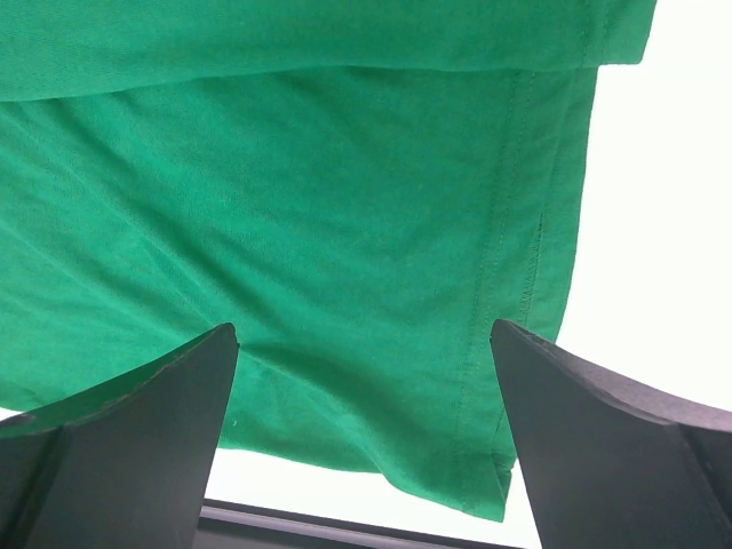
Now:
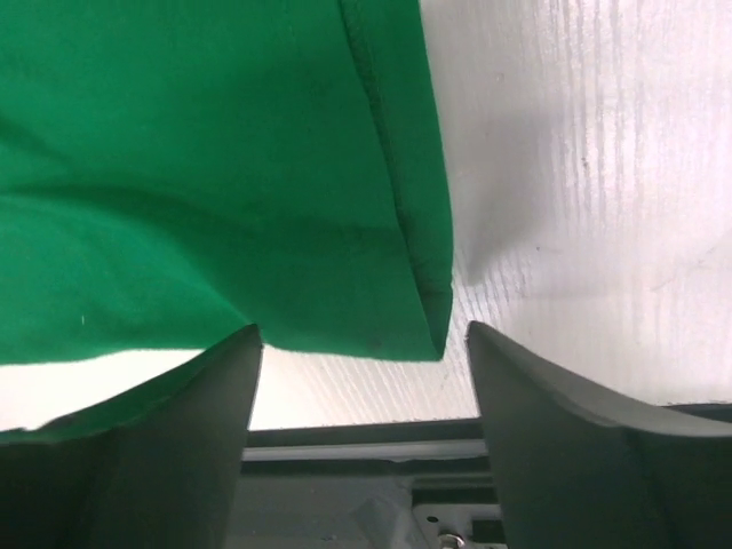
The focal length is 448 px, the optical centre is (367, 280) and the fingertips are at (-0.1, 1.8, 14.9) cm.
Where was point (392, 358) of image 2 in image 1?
[474, 515]
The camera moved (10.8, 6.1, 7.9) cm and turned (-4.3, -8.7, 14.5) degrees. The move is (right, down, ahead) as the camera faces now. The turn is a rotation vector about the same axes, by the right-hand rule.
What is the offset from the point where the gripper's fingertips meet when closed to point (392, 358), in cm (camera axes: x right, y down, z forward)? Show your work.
In image 1: (474, 515)
Lens distortion: small
Corrected for the turn = (474, 515) rotated by (4.3, 8.7, -14.5) degrees = (597, 443)
Shift in x = 597 - 392 = 205 px
Pixels from centre = 597 - 367 = 230 px
Depth = (focal length × move right - pixels from centre × move ahead) / shift = (448 × 10.8 - 230 × 7.9) / 205 = (4838.4 - 1817) / 205 = 3021.4 / 205 = 14.7 cm
Right of the camera = (x - centre x) × depth / focal length = (392 - 367) × 14.7 / 448 = 0.8 cm
Down from the camera = (y - centre y) × depth / focal length = (358 - 280) × 14.7 / 448 = 2.6 cm
Offset = (right, down, depth) - fingertips = (0.8, 2.6, 14.7) - (-0.1, 1.8, 14.9) = (0.9, 0.8, -0.2) cm
If I closed now, would that point be between the fingertips? yes
